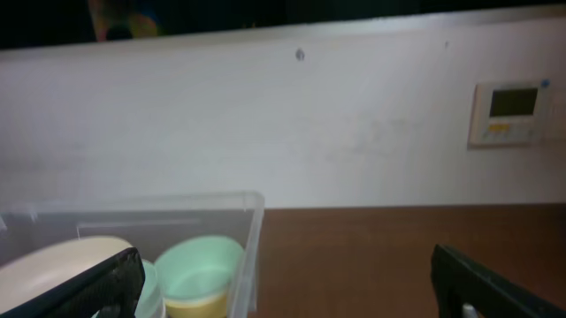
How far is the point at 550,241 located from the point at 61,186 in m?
1.026

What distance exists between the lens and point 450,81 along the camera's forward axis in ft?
1.835

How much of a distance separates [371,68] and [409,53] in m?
0.075

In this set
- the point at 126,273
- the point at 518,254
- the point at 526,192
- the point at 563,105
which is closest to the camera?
the point at 126,273

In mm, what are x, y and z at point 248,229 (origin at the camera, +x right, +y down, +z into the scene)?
(-48, 106, 425)

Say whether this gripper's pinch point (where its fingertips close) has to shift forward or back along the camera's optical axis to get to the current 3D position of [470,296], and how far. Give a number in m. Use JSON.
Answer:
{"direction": "back", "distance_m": 0.025}

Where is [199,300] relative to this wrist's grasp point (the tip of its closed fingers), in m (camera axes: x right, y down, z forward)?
(-0.092, 0.128, 0.229)

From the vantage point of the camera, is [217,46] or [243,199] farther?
[217,46]

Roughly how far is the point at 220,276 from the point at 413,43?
53.6 cm

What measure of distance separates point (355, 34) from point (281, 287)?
47.2 centimetres

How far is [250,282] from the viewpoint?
251 millimetres

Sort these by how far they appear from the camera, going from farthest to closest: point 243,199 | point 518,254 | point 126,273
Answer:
point 518,254 → point 243,199 → point 126,273

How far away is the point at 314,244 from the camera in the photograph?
1.695 ft

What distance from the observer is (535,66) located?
53.8 centimetres

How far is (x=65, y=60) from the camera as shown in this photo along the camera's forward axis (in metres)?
0.619

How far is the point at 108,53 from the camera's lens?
607mm

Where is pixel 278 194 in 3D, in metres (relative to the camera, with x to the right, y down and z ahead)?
(-0.005, 0.085, 0.662)

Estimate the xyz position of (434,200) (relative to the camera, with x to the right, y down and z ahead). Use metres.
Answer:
(0.340, 0.093, 0.630)

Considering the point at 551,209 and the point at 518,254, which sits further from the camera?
the point at 551,209

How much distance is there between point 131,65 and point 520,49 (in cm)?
77.2

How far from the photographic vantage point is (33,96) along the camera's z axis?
648 mm

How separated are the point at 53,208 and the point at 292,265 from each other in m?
0.376

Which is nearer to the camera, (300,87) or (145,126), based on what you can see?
(300,87)

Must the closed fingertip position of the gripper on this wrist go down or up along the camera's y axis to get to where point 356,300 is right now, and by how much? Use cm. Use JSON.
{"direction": "down", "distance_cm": 15.8}

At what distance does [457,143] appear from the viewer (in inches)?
23.25

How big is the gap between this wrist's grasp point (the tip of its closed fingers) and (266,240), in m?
0.462

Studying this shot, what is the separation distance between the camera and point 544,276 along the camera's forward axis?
0.403 metres
